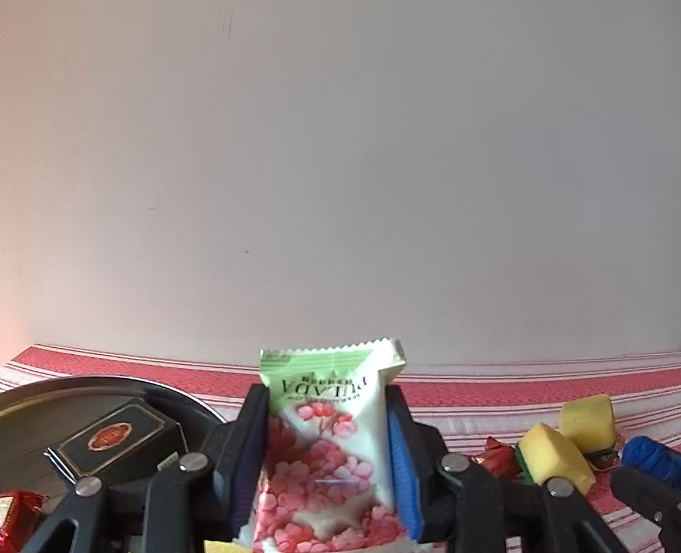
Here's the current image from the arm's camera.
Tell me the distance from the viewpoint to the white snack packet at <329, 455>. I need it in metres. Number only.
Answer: 0.097
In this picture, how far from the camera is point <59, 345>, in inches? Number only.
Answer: 15.6
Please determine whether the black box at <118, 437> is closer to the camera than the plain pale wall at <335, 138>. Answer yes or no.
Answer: yes
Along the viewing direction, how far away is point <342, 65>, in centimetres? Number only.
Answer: 33.2
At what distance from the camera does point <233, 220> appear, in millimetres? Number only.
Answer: 370
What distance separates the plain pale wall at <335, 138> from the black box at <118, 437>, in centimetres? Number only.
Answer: 32.7
